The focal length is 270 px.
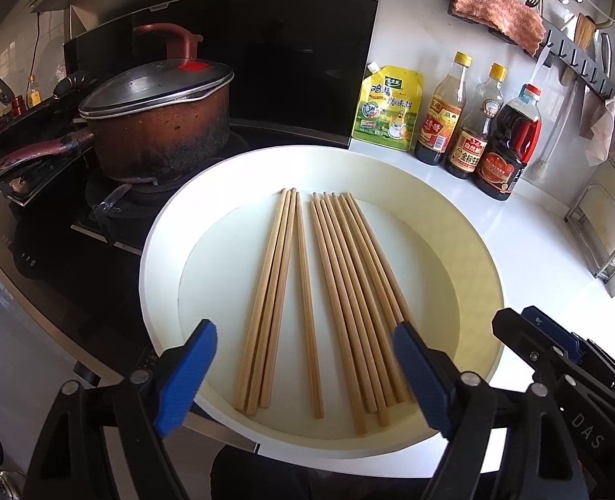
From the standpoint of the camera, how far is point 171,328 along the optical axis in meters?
0.164

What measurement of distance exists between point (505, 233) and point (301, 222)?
371mm

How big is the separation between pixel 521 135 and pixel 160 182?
60.2cm

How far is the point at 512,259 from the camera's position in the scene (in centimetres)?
33.3

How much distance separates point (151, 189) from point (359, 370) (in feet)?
0.937

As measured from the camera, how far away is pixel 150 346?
7.52 inches

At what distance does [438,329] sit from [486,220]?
292 mm

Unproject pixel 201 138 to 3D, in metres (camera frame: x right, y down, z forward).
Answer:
(-0.112, -0.118, 0.251)

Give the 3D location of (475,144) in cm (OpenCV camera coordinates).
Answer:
(32.6, -20.5, 41.6)

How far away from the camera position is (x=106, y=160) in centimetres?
21.9

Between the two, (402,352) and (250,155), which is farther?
(250,155)

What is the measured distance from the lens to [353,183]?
309mm

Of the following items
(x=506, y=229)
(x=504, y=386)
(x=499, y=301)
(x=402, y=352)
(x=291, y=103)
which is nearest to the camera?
(x=402, y=352)

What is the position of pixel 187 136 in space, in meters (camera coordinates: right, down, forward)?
(-0.121, -0.115, 0.234)

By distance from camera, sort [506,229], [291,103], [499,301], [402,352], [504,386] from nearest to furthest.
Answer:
[402,352]
[499,301]
[504,386]
[506,229]
[291,103]

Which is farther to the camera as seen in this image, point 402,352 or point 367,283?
point 367,283

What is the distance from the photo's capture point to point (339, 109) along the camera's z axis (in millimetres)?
449

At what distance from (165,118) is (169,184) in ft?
0.279

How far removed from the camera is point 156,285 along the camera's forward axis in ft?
0.531

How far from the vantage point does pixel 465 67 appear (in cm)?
34.0

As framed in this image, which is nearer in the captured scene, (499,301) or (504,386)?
(499,301)

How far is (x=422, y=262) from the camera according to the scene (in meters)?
0.265

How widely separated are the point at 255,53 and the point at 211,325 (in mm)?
497
